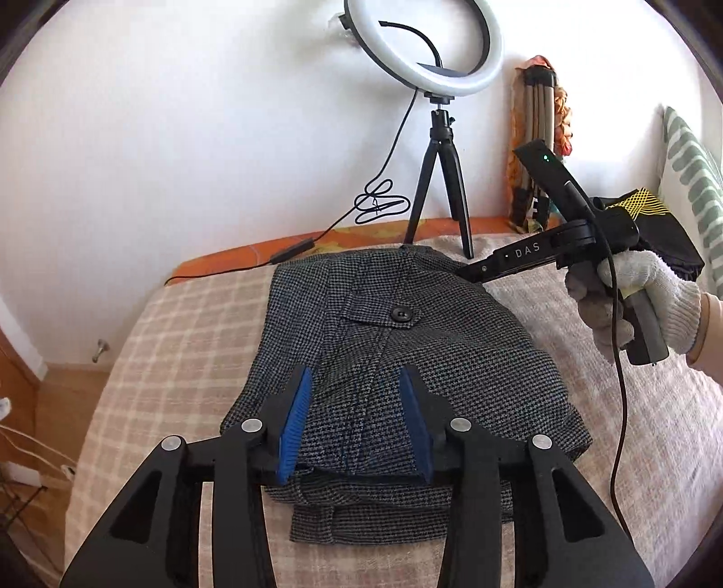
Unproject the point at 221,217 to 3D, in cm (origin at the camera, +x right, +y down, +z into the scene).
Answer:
(-23.6, -14.5, 43.1)

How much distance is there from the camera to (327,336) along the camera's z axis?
211mm

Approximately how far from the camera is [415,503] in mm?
128

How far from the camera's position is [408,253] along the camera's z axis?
25.4 centimetres

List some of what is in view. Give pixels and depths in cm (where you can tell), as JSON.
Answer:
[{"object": "black tripod", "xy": [453, 174], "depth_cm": 32.6}, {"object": "grey houndstooth pants", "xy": [406, 361]}, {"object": "plaid bed cover", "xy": [181, 343], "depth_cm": 28.5}, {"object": "cable", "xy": [289, 251]}]

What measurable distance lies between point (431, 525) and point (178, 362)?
0.29 m

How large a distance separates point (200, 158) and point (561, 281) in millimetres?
572

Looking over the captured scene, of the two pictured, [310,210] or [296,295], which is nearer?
[296,295]

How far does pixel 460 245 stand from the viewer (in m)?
0.37

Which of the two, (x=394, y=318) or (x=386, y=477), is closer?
(x=386, y=477)

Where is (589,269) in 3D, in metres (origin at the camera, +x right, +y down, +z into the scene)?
(0.173, -0.023, 0.151)

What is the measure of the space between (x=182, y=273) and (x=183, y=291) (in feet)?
0.27

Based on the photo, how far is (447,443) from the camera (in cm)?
7.1

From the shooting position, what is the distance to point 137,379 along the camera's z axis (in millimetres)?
246

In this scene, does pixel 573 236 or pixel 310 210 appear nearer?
pixel 573 236

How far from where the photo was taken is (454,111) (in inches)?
13.66

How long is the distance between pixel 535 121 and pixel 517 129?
4.1 cm

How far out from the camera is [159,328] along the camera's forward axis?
1.026ft
